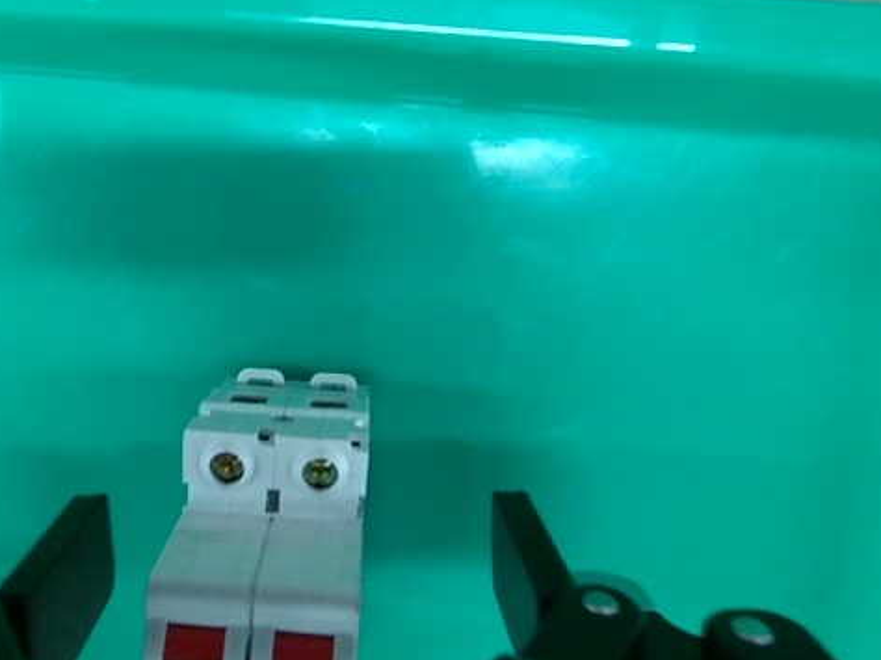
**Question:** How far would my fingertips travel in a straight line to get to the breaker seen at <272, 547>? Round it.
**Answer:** roughly 0.04 m

